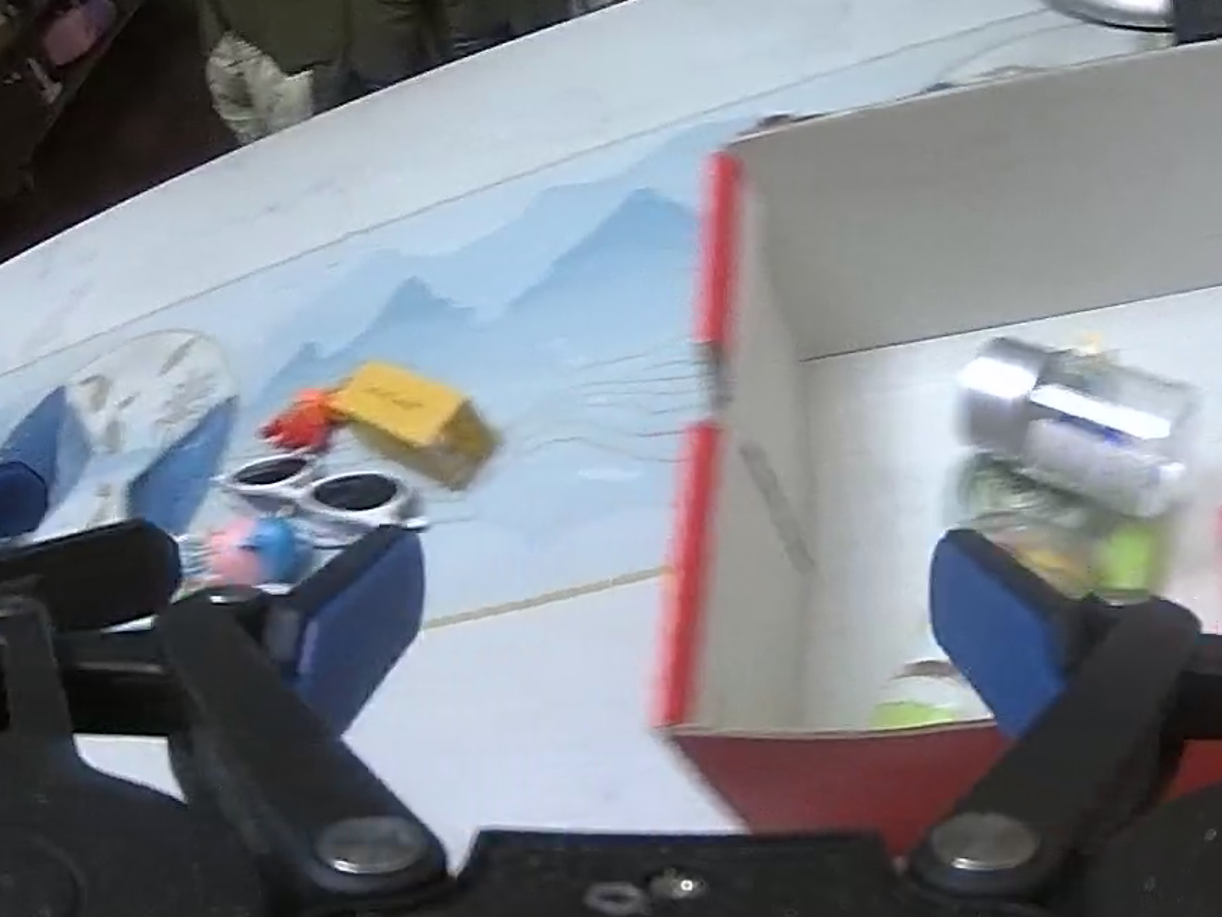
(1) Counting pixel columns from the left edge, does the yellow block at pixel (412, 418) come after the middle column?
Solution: No
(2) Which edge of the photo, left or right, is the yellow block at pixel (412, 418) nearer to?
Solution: Left
